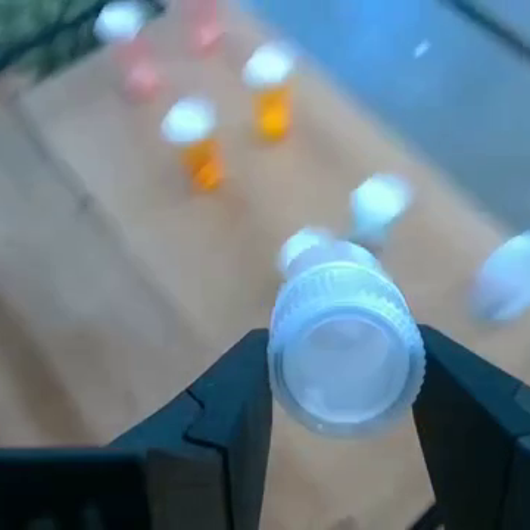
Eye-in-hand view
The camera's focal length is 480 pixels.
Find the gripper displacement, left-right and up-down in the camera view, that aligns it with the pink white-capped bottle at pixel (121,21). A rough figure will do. 14 cm left, 10 cm up
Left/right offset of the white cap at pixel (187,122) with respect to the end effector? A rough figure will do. 7 cm left
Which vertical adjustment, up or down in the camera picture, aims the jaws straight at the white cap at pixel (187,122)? up
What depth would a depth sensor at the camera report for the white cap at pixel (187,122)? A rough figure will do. 28 cm
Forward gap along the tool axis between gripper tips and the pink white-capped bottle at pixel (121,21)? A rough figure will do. 30 cm
